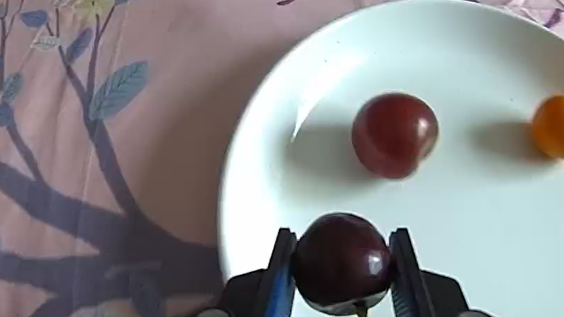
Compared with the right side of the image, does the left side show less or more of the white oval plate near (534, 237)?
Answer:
less
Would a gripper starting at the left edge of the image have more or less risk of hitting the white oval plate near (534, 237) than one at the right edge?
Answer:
less
